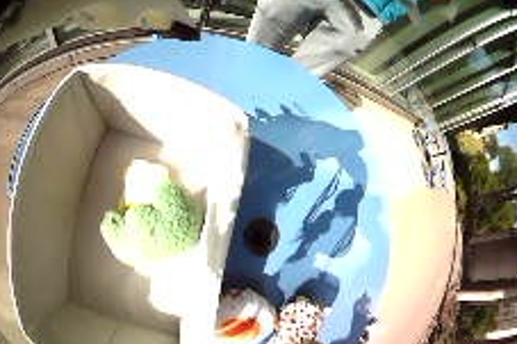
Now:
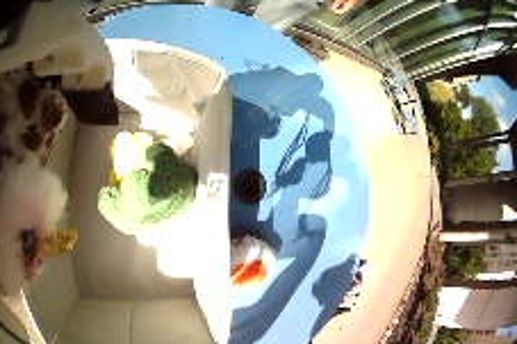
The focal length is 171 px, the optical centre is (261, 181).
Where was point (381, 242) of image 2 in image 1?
[394, 300]
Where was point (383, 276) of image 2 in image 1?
[390, 335]
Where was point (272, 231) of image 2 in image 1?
[275, 286]
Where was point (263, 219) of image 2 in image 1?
[269, 273]
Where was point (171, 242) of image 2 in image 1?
[167, 277]
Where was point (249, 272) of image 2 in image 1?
[242, 327]
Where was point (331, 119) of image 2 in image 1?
[361, 173]
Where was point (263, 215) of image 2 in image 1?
[270, 268]
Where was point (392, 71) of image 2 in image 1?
[424, 121]
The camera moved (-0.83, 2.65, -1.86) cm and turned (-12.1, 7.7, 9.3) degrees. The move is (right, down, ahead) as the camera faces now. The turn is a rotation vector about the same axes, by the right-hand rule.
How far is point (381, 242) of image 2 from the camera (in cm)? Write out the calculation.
In image 1: (394, 300)
Lens distortion: too large to triangulate
Depth by eye ≈ 230.9 cm
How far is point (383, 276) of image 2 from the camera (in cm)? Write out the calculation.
In image 1: (390, 335)
Lens distortion: too large to triangulate
Depth by eye ≈ 237.5 cm
